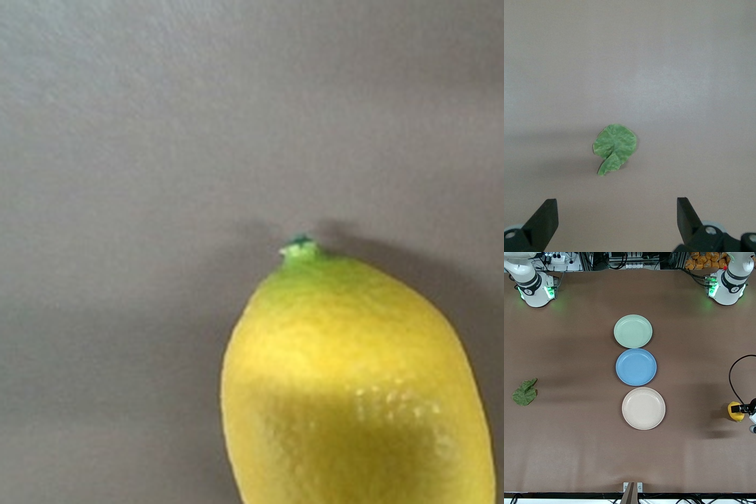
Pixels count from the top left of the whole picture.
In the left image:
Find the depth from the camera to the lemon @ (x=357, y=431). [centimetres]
Approximately 18.3 cm

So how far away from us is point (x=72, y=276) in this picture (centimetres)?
Approximately 23.2 cm

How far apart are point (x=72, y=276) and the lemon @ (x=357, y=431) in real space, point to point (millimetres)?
Approximately 90 mm

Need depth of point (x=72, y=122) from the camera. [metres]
Approximately 0.221 m

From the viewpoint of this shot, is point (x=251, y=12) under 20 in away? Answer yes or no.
Yes

